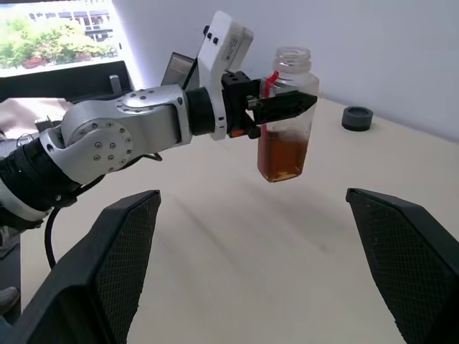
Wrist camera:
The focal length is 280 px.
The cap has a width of 59 mm.
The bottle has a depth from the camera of 324 mm.
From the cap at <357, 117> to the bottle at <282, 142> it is 367 mm.
